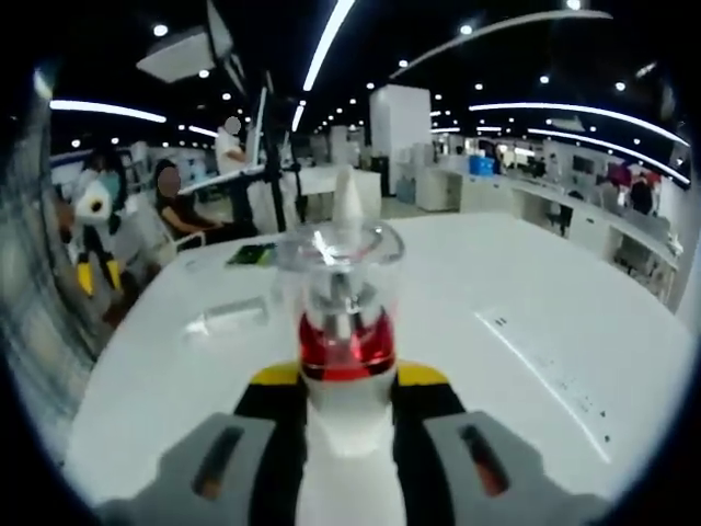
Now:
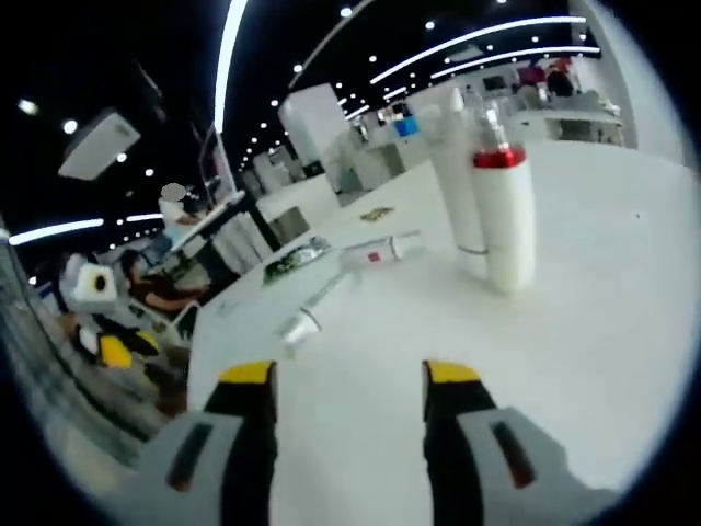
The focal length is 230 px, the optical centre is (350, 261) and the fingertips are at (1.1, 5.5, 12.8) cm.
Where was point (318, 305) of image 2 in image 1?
[218, 317]
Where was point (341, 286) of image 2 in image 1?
[244, 312]
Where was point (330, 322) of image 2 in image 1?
[223, 335]
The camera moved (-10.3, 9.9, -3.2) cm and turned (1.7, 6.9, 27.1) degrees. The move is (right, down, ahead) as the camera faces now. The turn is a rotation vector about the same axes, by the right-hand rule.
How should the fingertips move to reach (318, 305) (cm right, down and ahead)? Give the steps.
Same point in image 1: (218, 317)
Lens distortion: too large to triangulate
Estimated depth ~ 25.0 cm
Right of the camera ~ -3.6 cm
Down from the camera ~ 4.9 cm
Offset = (right, down, depth) - fingertips = (-3.6, 4.9, 25.0) - (1.1, 5.5, 12.8) = (-4.7, -0.6, 12.2) cm
Is that point where the fingertips would close? no
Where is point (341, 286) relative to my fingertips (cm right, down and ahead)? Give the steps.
Same point in image 1: (244, 312)
Lens distortion: too large to triangulate
Estimated depth ~ 26.8 cm
Right of the camera = (x - centre x) * depth / focal length = (341 - 350) * 26.8 / 230 = -1.0 cm
Down from the camera = (y - centre y) * depth / focal length = (286 - 261) * 26.8 / 230 = 2.9 cm
Offset = (right, down, depth) - fingertips = (-1.0, 2.9, 26.8) - (1.1, 5.5, 12.8) = (-2.1, -2.6, 14.0) cm
Is that point where the fingertips would close? no
